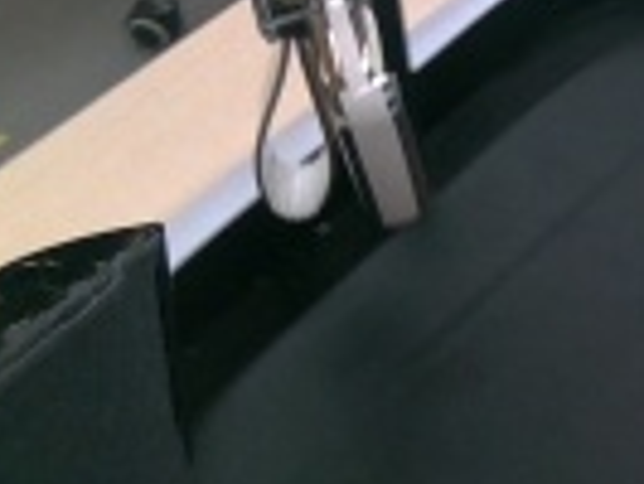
<question>Please determine whether the spot at pixel (288, 418) is closer to the camera than the spot at pixel (210, 200).</question>
<answer>Yes</answer>
<question>Depth order question: does the spot at pixel (259, 394) come after the spot at pixel (138, 404) going away from the camera?</question>
<answer>Yes</answer>
<question>Need depth of the spot at pixel (326, 191) from the camera. Answer in a sentence.</question>
<answer>The photo places the spot at pixel (326, 191) at a depth of 302 mm.</answer>
<question>Is the spot at pixel (84, 365) nearer to the camera than the spot at pixel (79, 171), or the other way round? Answer in a sentence.</question>
<answer>Of the spot at pixel (84, 365) and the spot at pixel (79, 171), the one nearer the lens is the spot at pixel (84, 365).</answer>
<question>The spot at pixel (288, 418) from the spot at pixel (138, 404), distance? Answer in a sentence.</question>
<answer>The spot at pixel (288, 418) and the spot at pixel (138, 404) sit about 216 mm from each other.</answer>
<question>If you measured straight from the spot at pixel (210, 200) to the spot at pixel (326, 191) with a ruler, what would you get? Answer in a sentence.</question>
<answer>Measured point to point, the spot at pixel (210, 200) and the spot at pixel (326, 191) are 71 mm apart.</answer>
